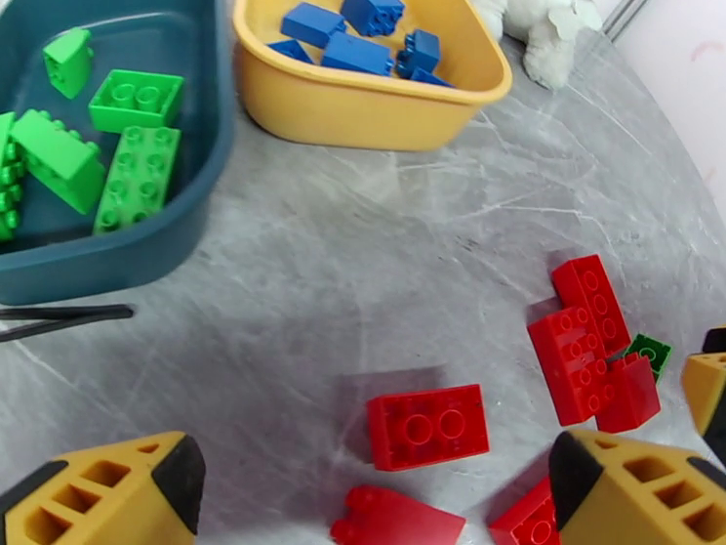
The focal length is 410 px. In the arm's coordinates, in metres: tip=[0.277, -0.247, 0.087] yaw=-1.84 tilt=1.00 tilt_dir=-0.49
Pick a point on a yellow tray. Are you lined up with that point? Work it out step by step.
Yellow tray: pixel (302, 103)
Where the gripper would land, going straight down: (322, 455)
Gap right in the image ≈ -0.028 m
Gap up in the image ≈ 0.154 m
Image right, in the arm's axes = (cos(yaw), sin(yaw)) = (cos(-1.84), sin(-1.84)) = (-0.266, -0.964)
Image up, in the arm's axes = (-sin(yaw), cos(yaw)) = (0.964, -0.266)
Move = gap right * image right + gap up * image up = -0.028 * (-0.266, -0.964) + 0.154 * (0.964, -0.266) = (0.156, -0.014) m
Target = tip + move = (0.277, -0.247) + (0.156, -0.014) = (0.433, -0.261) m
Length of the move = sqrt(0.156^2 + (-0.014)^2) = 0.157 m
Lined up (within 0.02 m)? 0.157 >= 0.02, so no
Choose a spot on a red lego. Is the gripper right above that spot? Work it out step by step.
Red lego: pixel (432, 426)
Where the gripper would land, going straight down: (322, 455)
Gap right in the image ≈ 0.043 m
Gap up in the image ≈ 0.014 m
Image right, in the arm's axes = (cos(yaw), sin(yaw)) = (cos(-1.84), sin(-1.84)) = (-0.266, -0.964)
Image up, in the arm's axes = (-sin(yaw), cos(yaw)) = (0.964, -0.266)
Move = gap right * image right + gap up * image up = 0.043 * (-0.266, -0.964) + 0.014 * (0.964, -0.266) = (0.002, -0.045) m
Target = tip + move = (0.277, -0.247) + (0.002, -0.045) = (0.279, -0.292) m
Length of the move = sqrt(0.002^2 + (-0.045)^2) = 0.045 m
Lined up (within 0.02 m)? 0.045 >= 0.02, so no
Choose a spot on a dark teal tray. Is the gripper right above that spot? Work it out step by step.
Dark teal tray: pixel (152, 10)
Where the gripper would land, going straight down: (322, 455)
Gap right in the image ≈ -0.159 m
Gap up in the image ≈ 0.268 m
Image right, in the arm's axes = (cos(yaw), sin(yaw)) = (cos(-1.84), sin(-1.84)) = (-0.266, -0.964)
Image up, in the arm's axes = (-sin(yaw), cos(yaw)) = (0.964, -0.266)
Move = gap right * image right + gap up * image up = -0.159 * (-0.266, -0.964) + 0.268 * (0.964, -0.266) = (0.301, 0.082) m
Target = tip + move = (0.277, -0.247) + (0.301, 0.082) = (0.578, -0.165) m
Length of the move = sqrt(0.301^2 + 0.082^2) = 0.312 m
Lined up (within 0.02 m)? 0.312 >= 0.02, so no
